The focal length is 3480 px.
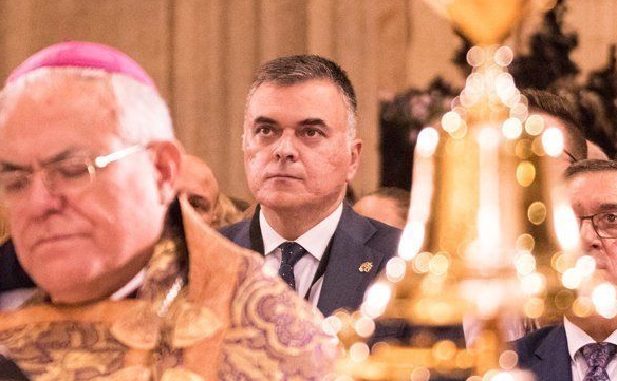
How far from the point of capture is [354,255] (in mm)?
9738

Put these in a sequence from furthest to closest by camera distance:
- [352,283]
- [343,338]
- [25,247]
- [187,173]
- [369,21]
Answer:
[369,21]
[187,173]
[352,283]
[343,338]
[25,247]

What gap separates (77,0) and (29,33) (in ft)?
1.06

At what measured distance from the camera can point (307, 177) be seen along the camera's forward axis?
9.78 metres

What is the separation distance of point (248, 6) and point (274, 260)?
820 centimetres

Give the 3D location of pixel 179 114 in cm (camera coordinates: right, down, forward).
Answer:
(-66, -39, 1780)

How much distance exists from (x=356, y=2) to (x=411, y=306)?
44.6 ft

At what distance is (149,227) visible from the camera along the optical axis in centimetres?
639

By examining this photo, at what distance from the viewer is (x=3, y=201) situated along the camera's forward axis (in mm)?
6320

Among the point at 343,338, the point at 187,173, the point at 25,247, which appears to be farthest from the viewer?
the point at 187,173

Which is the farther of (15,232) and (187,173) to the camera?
(187,173)

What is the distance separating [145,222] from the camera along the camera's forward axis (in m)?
6.35

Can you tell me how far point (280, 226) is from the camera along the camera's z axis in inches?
390

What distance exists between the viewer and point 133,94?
6513 millimetres

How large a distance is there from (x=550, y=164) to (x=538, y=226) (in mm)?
138

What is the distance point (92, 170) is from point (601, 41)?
18132 mm

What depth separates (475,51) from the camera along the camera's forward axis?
462 cm

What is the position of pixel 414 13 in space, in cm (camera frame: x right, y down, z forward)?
(75, -125, 2460)

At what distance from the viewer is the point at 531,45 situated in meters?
18.5

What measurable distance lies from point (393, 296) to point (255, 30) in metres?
13.5

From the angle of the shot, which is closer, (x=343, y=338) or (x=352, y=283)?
(x=343, y=338)

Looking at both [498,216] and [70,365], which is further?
[70,365]

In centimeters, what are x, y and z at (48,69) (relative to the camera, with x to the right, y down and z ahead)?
(-49, -23, 652)
